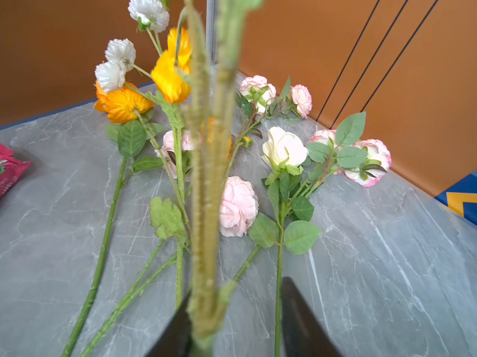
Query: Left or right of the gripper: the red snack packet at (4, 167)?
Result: Left!
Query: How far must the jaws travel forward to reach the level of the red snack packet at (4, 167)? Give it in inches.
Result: The red snack packet at (4, 167) is 5.9 in ahead.
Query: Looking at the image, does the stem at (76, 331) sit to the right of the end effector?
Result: no
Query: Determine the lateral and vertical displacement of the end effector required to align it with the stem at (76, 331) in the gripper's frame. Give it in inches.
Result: In the end effector's frame, pointing the fingers straight at the stem at (76, 331) calls for a shift of 5.7 in to the left and 4.3 in down.
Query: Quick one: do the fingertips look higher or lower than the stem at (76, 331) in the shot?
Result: In the shot, the fingertips appear higher than the stem at (76, 331).
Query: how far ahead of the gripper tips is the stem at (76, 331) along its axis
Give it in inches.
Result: That'd be 1.5 in.
